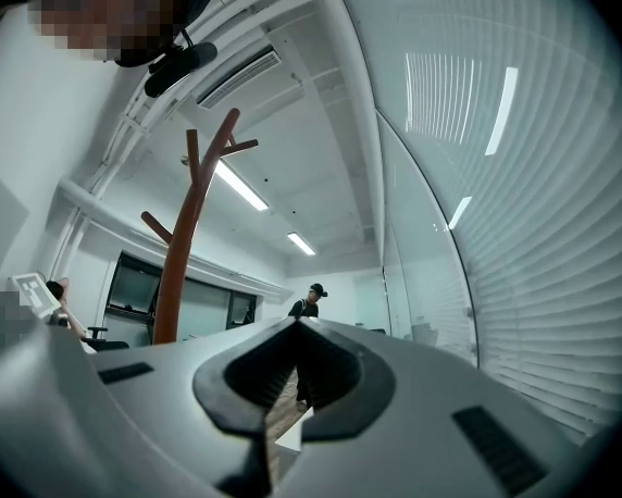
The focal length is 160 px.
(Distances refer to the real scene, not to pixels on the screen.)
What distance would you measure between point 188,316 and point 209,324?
513mm

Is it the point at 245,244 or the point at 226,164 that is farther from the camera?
the point at 245,244

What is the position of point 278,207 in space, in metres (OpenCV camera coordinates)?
(-0.632, -0.829, 3.131)

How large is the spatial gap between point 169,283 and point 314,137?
235.0cm

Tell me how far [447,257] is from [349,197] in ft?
8.725

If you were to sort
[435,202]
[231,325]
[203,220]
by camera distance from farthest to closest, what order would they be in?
[231,325] > [203,220] > [435,202]

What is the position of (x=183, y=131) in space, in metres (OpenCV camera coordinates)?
(-1.678, -1.552, 1.481)

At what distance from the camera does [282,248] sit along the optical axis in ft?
15.497

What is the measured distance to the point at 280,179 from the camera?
2555mm

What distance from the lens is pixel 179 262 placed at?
195 millimetres

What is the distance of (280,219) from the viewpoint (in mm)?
3455

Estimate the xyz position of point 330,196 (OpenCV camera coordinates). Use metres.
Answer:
(0.366, -0.985, 2.975)

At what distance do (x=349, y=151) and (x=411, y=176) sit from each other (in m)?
1.796

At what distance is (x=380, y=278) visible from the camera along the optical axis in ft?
13.103

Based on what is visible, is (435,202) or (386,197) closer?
(435,202)

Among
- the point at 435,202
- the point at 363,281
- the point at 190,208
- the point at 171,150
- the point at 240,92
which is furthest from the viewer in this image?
the point at 363,281

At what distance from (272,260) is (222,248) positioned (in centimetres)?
164.9

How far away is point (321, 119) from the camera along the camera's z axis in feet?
5.478

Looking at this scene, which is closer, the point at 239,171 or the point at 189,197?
the point at 189,197

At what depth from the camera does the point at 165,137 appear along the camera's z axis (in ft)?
4.852

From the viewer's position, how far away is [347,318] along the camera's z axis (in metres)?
3.933

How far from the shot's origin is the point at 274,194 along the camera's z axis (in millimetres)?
2829

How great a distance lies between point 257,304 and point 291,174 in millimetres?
3469
